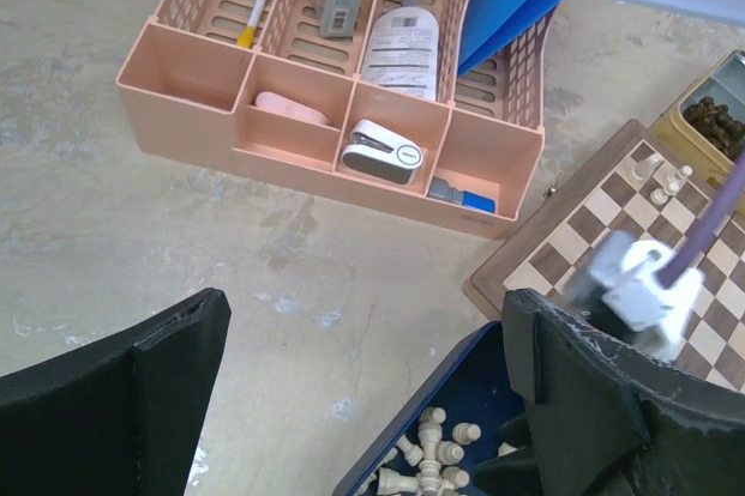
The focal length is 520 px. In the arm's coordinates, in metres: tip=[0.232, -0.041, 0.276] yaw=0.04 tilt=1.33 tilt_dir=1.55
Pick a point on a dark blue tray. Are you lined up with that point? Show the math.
Dark blue tray: pixel (467, 387)
Going straight down, the gripper lands at: (301, 415)
Gap right in the image ≈ 0.128 m
Gap up in the image ≈ 0.025 m
Image right, in the arm's axes = (cos(yaw), sin(yaw)) = (cos(0.04), sin(0.04)) = (0.999, 0.040)
Image up, in the arm's axes = (-sin(yaw), cos(yaw)) = (-0.040, 0.999)
Move = gap right × image right + gap up × image up = 0.128 × (0.999, 0.040) + 0.025 × (-0.040, 0.999) = (0.127, 0.030) m
Goal = tip + move = (0.232, -0.041) + (0.127, 0.030) = (0.359, -0.011) m
Distance to move = √(0.127² + 0.030²) = 0.130 m
Lined up (within 0.02 m)? 0.130 ≥ 0.02, so no
